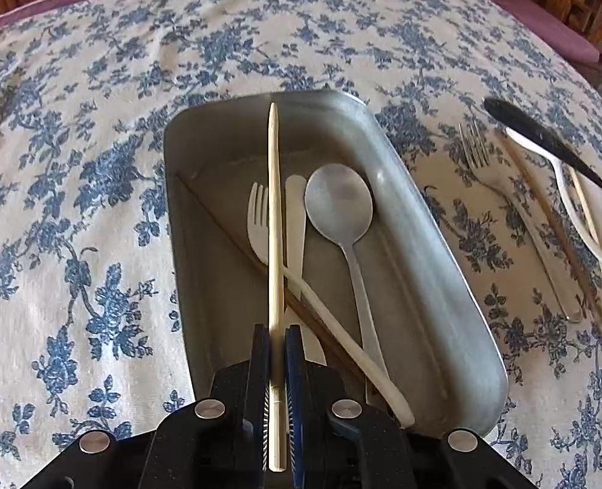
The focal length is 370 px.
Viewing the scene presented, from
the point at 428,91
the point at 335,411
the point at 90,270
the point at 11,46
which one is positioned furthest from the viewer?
the point at 11,46

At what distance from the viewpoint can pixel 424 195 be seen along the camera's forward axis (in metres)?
0.251

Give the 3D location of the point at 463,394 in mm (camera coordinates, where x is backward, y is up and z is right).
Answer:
(-162, -74, 82)

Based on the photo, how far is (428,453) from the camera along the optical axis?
71 mm

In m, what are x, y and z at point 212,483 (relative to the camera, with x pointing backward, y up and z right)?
(-0.065, -0.050, -0.018)

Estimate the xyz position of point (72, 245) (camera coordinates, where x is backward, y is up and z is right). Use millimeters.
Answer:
(-206, 0, -146)

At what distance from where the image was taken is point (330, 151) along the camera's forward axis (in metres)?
0.253

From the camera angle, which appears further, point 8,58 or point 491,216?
point 8,58

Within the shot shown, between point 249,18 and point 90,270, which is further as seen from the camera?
point 249,18

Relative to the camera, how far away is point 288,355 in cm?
10.3

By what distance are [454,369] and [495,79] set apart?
0.355m

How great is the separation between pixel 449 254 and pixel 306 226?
92 mm

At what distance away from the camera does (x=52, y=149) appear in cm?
25.2

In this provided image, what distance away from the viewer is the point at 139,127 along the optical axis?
26.6cm

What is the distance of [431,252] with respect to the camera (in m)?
0.176

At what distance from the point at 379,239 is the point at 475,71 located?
29.1cm

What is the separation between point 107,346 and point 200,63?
27.5 cm

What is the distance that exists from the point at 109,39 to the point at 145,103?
6.88 inches

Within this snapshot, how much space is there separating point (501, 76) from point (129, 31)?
1.505 ft

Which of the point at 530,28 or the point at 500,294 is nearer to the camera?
the point at 500,294

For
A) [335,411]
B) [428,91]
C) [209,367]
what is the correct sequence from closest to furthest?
[335,411]
[209,367]
[428,91]

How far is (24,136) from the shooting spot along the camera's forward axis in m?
0.260

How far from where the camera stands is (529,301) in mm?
212
